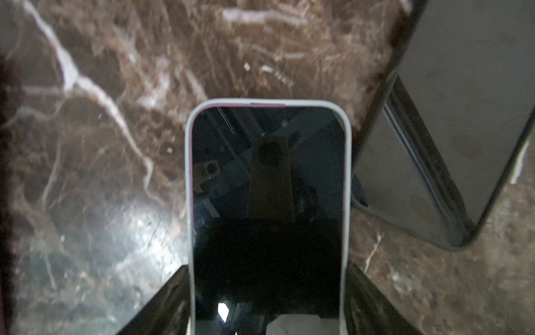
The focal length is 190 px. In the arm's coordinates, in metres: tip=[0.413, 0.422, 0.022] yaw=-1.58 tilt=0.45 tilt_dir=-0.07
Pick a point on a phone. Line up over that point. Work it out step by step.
Phone: pixel (259, 236)
Spot straight below the gripper: (265, 273)
Offset right in the image ~ -0.003 m
Offset up in the image ~ 0.019 m
Image right, in the arm's axes = (cos(yaw), sin(yaw)) = (cos(-1.58), sin(-1.58)) = (-0.009, -1.000)
Image up, in the arm's axes = (-sin(yaw), cos(yaw)) = (1.000, -0.009)
Move = offset right * image right + offset up * image up = -0.003 * (-0.009, -1.000) + 0.019 * (1.000, -0.009) = (0.019, 0.003) m
Target = tip + move = (0.413, 0.422) + (0.019, 0.003) = (0.432, 0.425) m
Distance to move = sqrt(0.019**2 + 0.003**2) = 0.019 m
Lined up to begin with (within 0.02 m)? 0.019 < 0.02, so yes
